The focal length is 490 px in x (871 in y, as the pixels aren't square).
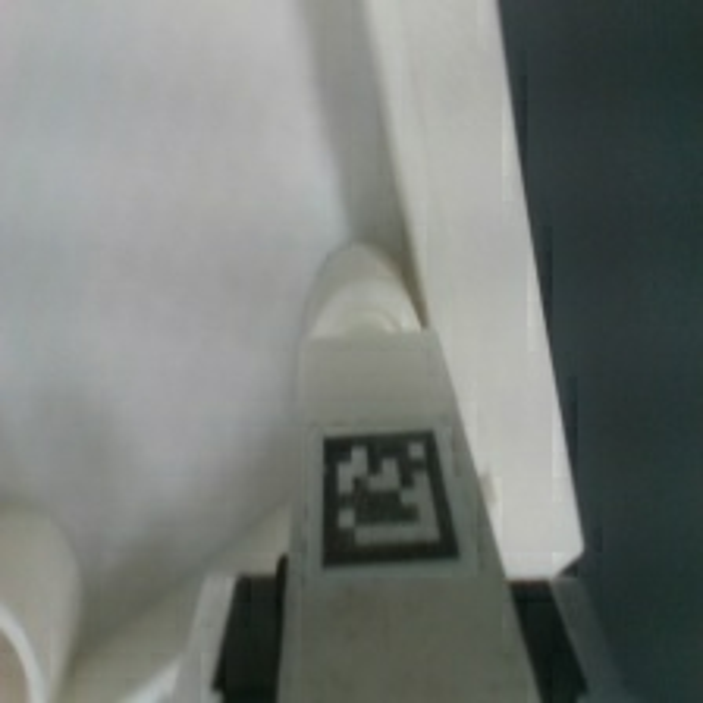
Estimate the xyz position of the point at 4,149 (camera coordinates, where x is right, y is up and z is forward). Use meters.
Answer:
(-0.096, 0.030, 0.134)

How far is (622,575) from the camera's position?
0.172 m

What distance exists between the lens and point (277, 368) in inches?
5.88

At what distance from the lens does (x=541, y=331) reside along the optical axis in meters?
0.125

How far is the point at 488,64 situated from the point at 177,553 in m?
0.121

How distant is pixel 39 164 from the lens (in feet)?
0.445

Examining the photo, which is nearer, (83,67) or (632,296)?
(83,67)

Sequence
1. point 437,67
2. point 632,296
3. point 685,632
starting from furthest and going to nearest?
1. point 685,632
2. point 632,296
3. point 437,67

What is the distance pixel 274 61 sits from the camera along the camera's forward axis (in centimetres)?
13.5

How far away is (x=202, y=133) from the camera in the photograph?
0.137m

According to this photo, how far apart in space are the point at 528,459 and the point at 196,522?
0.100 m

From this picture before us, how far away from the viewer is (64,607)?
0.148m

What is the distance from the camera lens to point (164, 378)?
0.484 feet

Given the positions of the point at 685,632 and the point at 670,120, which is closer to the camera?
the point at 670,120

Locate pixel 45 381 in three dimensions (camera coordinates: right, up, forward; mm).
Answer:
(-91, -6, 146)

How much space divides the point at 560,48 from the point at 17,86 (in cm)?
14.9

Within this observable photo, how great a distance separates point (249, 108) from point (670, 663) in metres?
0.181

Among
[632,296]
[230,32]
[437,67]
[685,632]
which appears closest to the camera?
[437,67]

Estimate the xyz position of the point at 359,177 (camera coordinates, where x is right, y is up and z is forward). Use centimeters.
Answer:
(0.1, 2.7, 14.1)

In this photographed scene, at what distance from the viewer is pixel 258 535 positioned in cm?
15.7

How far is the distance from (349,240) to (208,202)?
4.0 cm

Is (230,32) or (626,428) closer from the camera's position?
(230,32)

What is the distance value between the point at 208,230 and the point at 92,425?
0.161 feet
